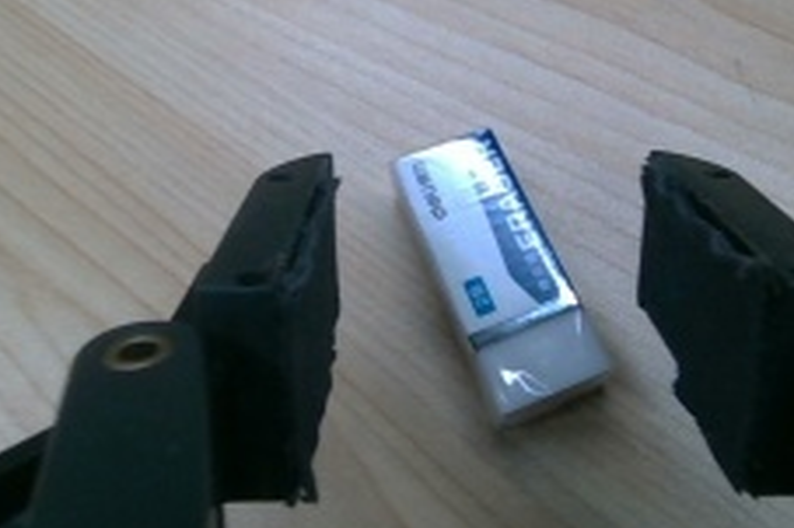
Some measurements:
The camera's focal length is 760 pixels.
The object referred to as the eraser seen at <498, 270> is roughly 4 cm long.
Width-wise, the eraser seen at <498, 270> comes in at 2 cm.
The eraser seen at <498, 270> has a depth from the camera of 11 cm.
